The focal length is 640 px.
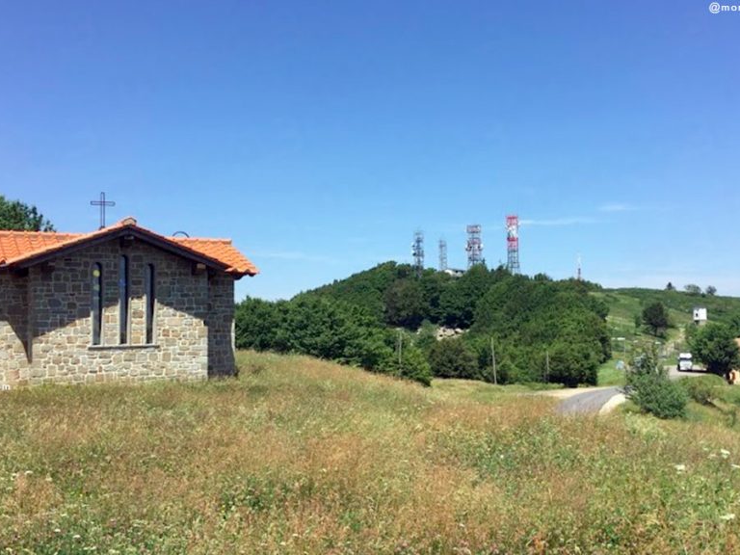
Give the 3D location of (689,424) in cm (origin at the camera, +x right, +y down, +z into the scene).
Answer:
(808, 372, 1584)

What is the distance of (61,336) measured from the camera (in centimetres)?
1624

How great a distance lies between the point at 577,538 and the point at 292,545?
242 centimetres

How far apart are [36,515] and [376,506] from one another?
3.01 metres

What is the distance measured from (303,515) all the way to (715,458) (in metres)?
6.25

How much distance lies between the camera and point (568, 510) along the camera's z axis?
232 inches

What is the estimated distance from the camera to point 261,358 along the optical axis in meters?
27.0

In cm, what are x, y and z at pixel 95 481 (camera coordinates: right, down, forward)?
(-294, 219, 698)

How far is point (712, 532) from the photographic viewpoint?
5.39m

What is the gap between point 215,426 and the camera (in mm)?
10359

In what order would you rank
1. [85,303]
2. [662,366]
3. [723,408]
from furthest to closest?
1. [723,408]
2. [662,366]
3. [85,303]

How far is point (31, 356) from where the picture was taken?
16055 mm

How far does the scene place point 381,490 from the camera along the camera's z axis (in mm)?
6672

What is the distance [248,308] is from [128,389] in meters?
48.7

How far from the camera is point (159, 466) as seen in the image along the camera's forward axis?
770 cm

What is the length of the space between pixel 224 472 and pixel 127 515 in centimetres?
154

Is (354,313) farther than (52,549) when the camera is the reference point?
Yes

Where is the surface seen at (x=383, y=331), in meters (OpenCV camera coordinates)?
(1.55, 5.97, 69.80)

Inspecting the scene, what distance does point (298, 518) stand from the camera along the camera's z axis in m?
5.79

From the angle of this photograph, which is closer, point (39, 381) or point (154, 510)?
point (154, 510)

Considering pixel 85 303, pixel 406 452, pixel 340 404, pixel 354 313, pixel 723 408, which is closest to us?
pixel 406 452

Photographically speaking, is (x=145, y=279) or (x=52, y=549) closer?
(x=52, y=549)

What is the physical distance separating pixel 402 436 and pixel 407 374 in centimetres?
5121
